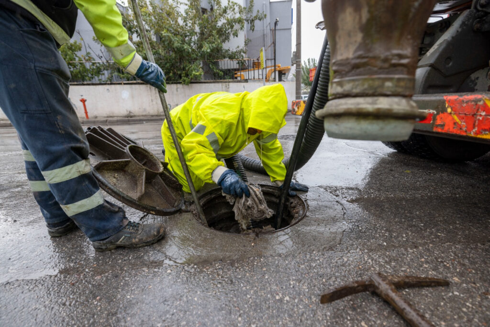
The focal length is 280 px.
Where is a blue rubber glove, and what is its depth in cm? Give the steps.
Position in the image: (151, 75)
Edges: (139, 64), (166, 87)
Apparent span = sqrt((166 - 139)^2 + (87 - 64)^2) = 35 px
Physical span ≈ 17.0 cm
Depth = focal length * physical span / apparent span = 280 * 17.0 / 35 = 136.0 cm
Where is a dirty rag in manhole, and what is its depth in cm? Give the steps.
Position in the image: (250, 207)
Edges: (235, 215), (265, 199)
Apparent span = sqrt((265 - 235)^2 + (215 - 199)^2) = 34 px
Physical span ≈ 18.9 cm
Depth = focal length * physical span / apparent span = 280 * 18.9 / 34 = 155.6 cm
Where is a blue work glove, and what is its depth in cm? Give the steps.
Position in the image: (233, 184)
Edges: (221, 175), (249, 196)
Apparent span = sqrt((249 - 221)^2 + (196 - 175)^2) = 35 px
Physical span ≈ 18.1 cm
Depth = focal length * physical span / apparent span = 280 * 18.1 / 35 = 144.8 cm
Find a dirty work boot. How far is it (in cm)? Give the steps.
Position in the image: (131, 237)
Edges: (93, 246), (164, 228)
Apparent span = sqrt((164 - 93)^2 + (246 - 228)^2) = 73 px
Physical span ≈ 34.0 cm
Depth = focal length * physical span / apparent span = 280 * 34.0 / 73 = 130.4 cm
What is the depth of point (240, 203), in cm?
153.3
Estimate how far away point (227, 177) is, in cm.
147.3
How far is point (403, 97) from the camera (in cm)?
72.0
